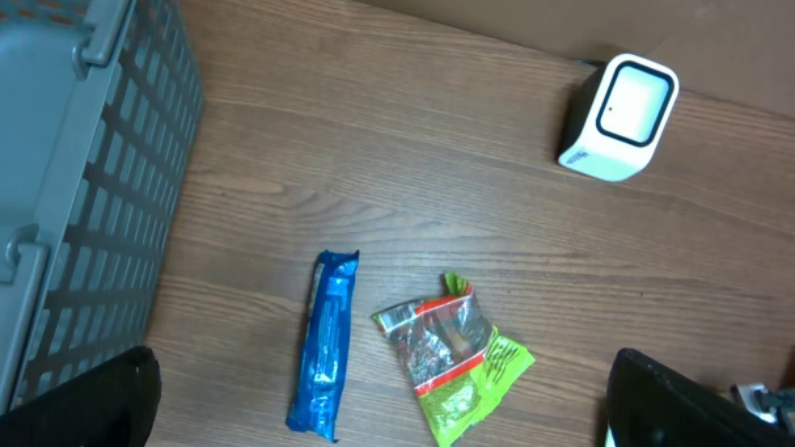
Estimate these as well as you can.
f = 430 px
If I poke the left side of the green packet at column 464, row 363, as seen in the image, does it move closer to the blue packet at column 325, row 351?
No.

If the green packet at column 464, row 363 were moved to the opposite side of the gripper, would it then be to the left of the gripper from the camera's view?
Yes.

